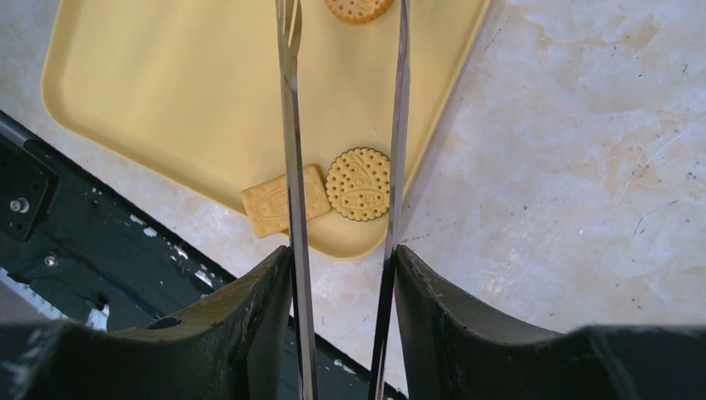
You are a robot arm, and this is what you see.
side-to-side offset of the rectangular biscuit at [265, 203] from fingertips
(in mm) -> 55 left
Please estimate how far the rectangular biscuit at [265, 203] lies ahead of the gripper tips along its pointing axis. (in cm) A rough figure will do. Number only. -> 8
